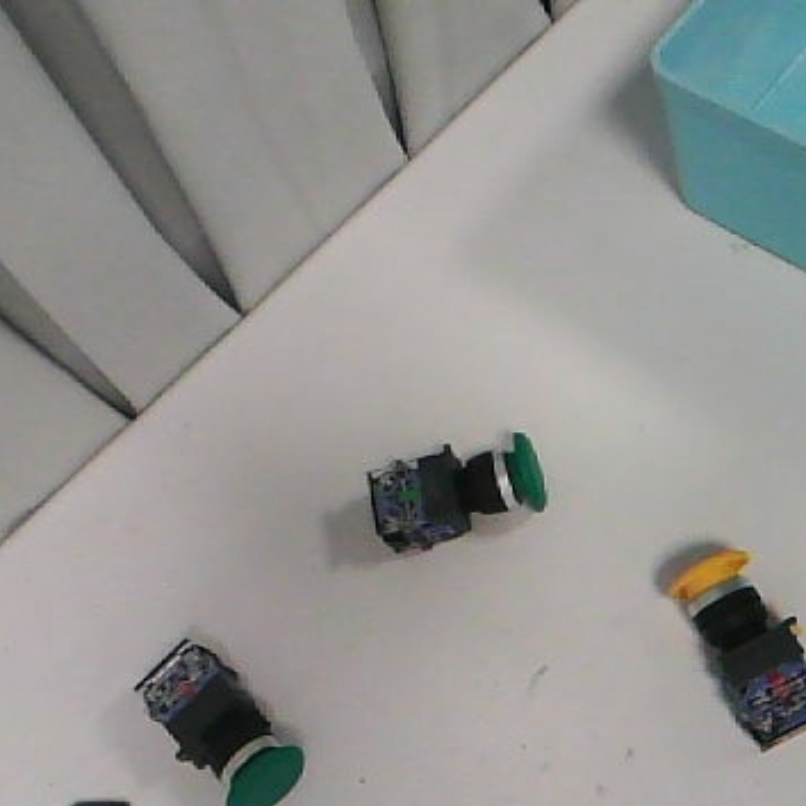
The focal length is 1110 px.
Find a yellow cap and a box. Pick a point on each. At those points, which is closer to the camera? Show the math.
Yellow cap: at (722, 563), depth ≈ 46.4 cm
Box: at (798, 103), depth ≈ 56.4 cm
Compare the depths: 46.4 < 56.4
Answer: yellow cap
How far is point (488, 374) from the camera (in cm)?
54.9
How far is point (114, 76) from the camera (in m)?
0.419
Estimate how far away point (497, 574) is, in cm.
51.3
